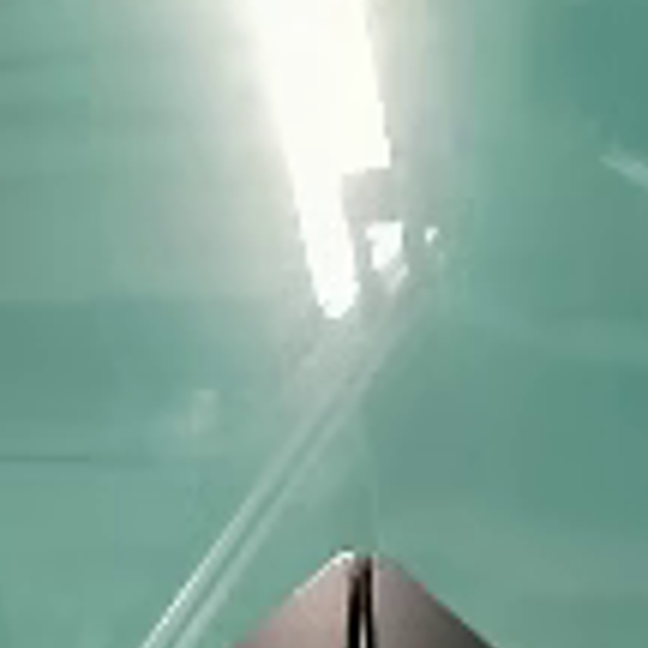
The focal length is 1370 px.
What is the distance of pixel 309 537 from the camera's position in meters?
0.286

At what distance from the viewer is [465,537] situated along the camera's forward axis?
10.86 inches

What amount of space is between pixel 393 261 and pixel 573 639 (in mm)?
88

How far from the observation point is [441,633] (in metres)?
0.139

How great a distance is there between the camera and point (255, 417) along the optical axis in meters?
0.277

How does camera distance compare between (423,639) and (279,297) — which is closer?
(423,639)

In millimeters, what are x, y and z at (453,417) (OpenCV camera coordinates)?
(25, 18, 265)

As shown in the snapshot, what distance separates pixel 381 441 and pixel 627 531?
0.050 meters

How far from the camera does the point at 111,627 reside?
312 millimetres

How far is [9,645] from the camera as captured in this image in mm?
324

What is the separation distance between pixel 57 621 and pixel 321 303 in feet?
0.360

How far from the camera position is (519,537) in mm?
273

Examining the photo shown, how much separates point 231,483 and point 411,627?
14.8cm

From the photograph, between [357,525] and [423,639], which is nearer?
[423,639]

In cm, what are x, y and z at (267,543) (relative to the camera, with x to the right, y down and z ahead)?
(-1.2, 4.6, 29.0)

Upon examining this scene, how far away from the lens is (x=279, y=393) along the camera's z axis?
273mm

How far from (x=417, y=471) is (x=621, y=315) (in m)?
0.053

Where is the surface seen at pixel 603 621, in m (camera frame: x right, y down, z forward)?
(0.056, 0.060, 0.275)

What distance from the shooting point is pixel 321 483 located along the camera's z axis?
0.280m
